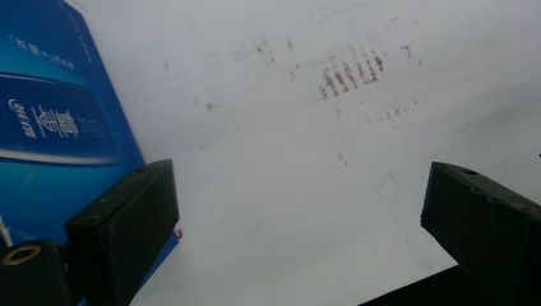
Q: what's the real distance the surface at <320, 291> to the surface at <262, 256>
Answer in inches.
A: 3.0 inches
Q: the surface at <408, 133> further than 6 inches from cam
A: yes
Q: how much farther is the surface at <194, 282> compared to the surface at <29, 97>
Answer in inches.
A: 5.2 inches
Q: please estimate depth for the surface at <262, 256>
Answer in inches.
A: 11.6 inches
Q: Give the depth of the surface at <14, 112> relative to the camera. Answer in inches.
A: 5.7 inches
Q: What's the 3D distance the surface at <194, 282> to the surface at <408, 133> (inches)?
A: 10.9 inches
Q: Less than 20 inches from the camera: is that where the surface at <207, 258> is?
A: yes
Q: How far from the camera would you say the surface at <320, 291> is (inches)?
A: 11.8 inches
